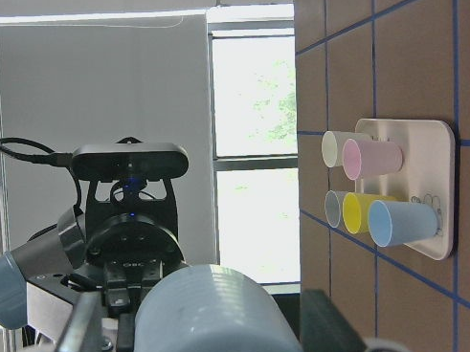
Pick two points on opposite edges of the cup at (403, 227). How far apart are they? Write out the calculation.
True size ≈ 6.5 cm
Endpoints: (403, 202), (403, 243)
Size in the image = 243 - 202 = 41 px
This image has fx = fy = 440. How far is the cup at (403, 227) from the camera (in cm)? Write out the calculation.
Depth = focal length × true size / size in the image = 440 × 6.5 / 41 = 69.8 cm
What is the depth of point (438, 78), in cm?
68.4
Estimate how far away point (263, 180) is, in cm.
258.9
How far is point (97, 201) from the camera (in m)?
0.344
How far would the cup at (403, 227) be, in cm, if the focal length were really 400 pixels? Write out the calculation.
Depth = focal length × true size / size in the image = 400 × 6.5 / 41 = 63.4 cm
